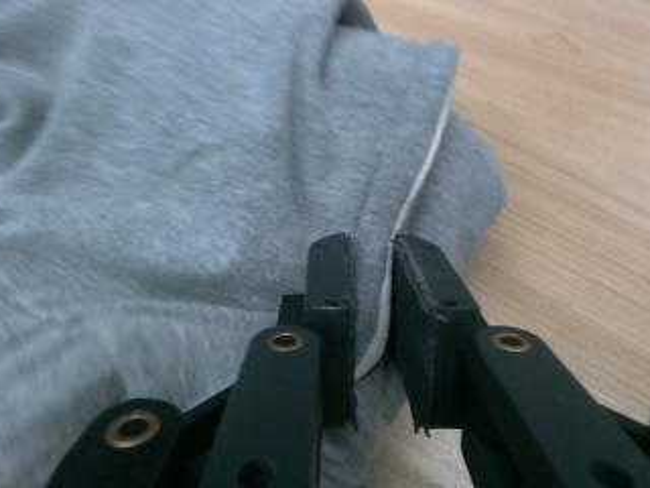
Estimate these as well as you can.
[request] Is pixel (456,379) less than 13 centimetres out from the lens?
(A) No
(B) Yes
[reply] B
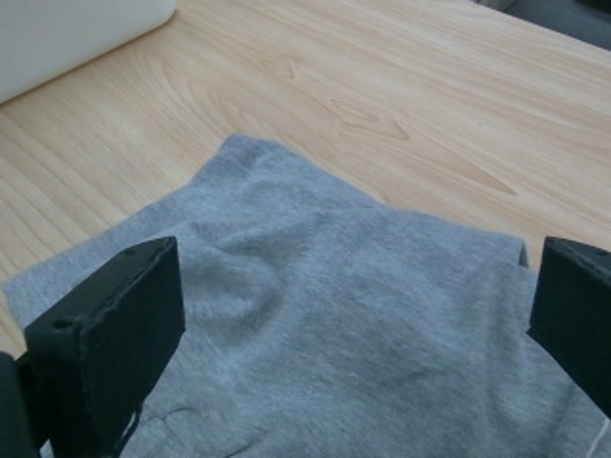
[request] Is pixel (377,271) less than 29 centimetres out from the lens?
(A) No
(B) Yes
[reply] B
